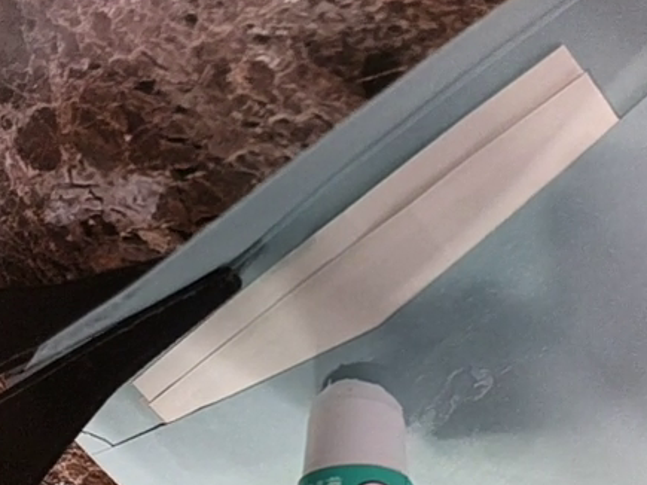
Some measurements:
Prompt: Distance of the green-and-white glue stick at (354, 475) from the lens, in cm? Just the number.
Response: 8.5

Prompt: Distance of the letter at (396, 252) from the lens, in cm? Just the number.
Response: 9.7

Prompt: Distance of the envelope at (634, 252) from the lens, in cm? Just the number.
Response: 8.5

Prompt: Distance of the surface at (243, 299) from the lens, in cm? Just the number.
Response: 10.9

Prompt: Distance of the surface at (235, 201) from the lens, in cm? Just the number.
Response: 10.3

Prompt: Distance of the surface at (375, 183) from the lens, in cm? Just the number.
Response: 9.4

